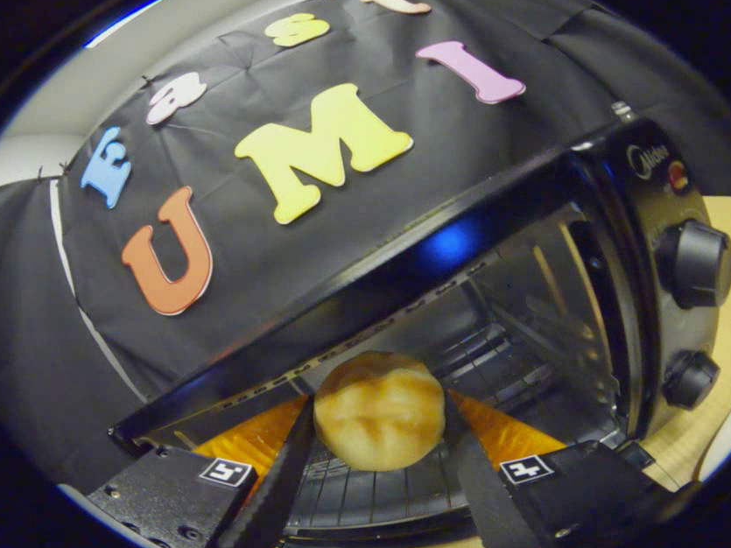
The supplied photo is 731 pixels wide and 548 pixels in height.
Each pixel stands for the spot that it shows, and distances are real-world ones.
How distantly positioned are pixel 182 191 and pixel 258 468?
2.542 feet

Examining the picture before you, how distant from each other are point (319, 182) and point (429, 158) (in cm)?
24.5

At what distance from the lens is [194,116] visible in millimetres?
587

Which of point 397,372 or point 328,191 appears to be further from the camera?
point 328,191

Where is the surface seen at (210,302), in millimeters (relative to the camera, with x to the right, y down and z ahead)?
(-386, 75, 616)

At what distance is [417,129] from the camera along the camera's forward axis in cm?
54.7

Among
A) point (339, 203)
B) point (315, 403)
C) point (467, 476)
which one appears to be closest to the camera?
point (467, 476)

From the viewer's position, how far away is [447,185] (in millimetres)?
545

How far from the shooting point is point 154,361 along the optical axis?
0.637 meters

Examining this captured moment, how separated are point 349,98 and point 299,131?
0.516 feet

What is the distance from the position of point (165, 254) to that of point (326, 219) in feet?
1.525

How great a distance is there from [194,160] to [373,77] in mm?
532

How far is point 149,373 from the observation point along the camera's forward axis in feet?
2.108

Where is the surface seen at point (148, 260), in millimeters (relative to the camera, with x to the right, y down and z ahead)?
(-618, -55, 616)

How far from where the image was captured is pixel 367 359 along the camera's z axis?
14.3 centimetres

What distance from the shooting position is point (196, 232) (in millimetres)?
606

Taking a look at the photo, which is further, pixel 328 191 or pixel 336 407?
pixel 328 191

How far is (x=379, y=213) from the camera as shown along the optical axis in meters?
0.570

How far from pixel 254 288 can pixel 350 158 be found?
1.304 ft

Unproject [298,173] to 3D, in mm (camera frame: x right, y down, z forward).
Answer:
(-153, -261, 590)

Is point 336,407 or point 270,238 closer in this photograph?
point 336,407

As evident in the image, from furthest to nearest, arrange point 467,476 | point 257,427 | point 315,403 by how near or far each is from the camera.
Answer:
point 315,403
point 257,427
point 467,476

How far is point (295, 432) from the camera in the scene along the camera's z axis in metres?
0.103
